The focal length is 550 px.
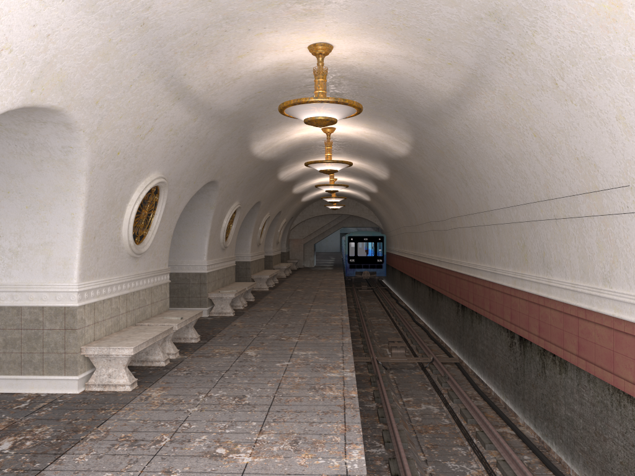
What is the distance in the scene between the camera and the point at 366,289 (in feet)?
101

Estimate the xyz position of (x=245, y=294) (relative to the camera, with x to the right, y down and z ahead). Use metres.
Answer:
(-1.98, 1.57, 15.18)

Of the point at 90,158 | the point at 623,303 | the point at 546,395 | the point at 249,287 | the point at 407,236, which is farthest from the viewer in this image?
the point at 407,236

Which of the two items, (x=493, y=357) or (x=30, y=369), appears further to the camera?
(x=493, y=357)

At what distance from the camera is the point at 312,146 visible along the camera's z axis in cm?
1339

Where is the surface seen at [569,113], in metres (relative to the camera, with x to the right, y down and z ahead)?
(2.30, -1.14, 5.01)

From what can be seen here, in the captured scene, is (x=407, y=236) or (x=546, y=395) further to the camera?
(x=407, y=236)

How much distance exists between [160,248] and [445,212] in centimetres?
658

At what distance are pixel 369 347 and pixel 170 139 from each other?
7832mm

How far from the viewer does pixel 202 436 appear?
4.81m

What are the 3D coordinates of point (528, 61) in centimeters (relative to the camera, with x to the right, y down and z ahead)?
(188, -158, 492)

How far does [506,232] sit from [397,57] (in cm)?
344

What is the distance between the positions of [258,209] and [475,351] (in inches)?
345

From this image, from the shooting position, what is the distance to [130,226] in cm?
729

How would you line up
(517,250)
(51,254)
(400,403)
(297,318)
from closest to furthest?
(51,254)
(517,250)
(400,403)
(297,318)

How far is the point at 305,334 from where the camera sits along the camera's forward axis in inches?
390

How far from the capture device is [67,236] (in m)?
6.14

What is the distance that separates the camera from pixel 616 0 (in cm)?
351

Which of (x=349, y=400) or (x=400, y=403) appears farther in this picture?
(x=400, y=403)

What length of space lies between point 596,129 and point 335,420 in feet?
11.6

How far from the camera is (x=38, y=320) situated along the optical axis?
20.3ft

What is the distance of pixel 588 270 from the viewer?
19.0 feet

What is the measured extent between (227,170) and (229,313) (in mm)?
3311
